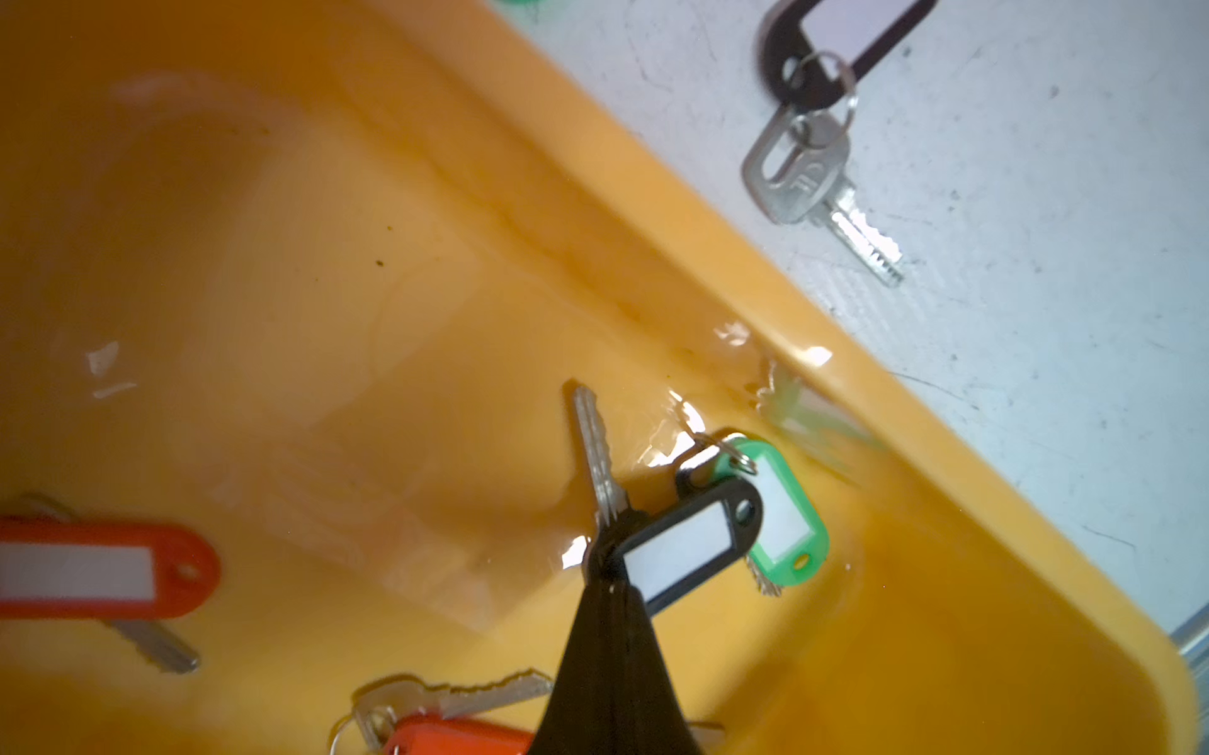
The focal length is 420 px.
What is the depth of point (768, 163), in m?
0.10
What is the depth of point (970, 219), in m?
0.11
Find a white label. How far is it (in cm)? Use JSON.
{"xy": [690, 543], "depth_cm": 11.0}
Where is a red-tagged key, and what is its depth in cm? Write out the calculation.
Location: (132, 564)
Opposite edges: (109, 619), (110, 523)
Span in pixels = √((110 - 109)² + (619 - 523)²) = 96 px
True span ≈ 2.2 cm
Depth = focal length × true span / span in pixels = 420 × 2.2 / 96 = 9.6 cm
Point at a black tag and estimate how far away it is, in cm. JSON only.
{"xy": [858, 29], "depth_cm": 9.6}
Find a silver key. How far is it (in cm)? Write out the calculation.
Location: (611, 494)
Opposite edges: (588, 388), (615, 520)
Span in pixels = √((615 - 588)² + (520 - 388)²) = 135 px
True span ≈ 3.5 cm
Depth = focal length × true span / span in pixels = 420 × 3.5 / 135 = 10.9 cm
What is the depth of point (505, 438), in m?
0.10
